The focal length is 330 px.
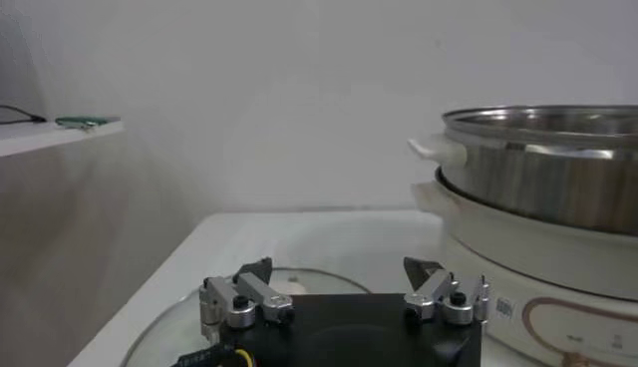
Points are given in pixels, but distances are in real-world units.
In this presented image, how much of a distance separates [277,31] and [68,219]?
636 millimetres

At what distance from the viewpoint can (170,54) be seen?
62.7 centimetres

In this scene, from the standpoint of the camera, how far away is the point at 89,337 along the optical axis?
0.85 m

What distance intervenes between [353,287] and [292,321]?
288 mm

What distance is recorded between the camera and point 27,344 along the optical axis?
0.86m

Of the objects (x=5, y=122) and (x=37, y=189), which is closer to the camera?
(x=5, y=122)

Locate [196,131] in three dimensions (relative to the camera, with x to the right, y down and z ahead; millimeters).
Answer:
(-257, -114, 671)

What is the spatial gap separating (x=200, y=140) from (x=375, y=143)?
0.36m

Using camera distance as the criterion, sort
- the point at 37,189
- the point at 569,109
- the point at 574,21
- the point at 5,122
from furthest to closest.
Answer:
1. the point at 37,189
2. the point at 5,122
3. the point at 574,21
4. the point at 569,109

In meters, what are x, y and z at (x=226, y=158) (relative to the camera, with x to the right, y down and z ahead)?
(-0.199, -0.060, 0.685)

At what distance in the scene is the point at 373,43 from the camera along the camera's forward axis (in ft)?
1.98

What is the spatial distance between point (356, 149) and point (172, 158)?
1.267 ft

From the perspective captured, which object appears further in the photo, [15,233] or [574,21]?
[15,233]

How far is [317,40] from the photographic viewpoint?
606 millimetres

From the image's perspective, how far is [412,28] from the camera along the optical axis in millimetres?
592

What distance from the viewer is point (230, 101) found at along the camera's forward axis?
64.9 centimetres

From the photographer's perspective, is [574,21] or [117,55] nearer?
[574,21]

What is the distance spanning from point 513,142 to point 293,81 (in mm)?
455

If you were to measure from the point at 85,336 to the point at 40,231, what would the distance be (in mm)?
300

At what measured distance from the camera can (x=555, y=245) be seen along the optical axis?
0.831ft

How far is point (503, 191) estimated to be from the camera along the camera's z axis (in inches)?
10.83

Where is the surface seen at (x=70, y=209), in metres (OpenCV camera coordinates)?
(-0.575, 0.053, 0.739)

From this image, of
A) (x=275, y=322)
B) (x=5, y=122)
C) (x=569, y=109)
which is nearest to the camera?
(x=275, y=322)
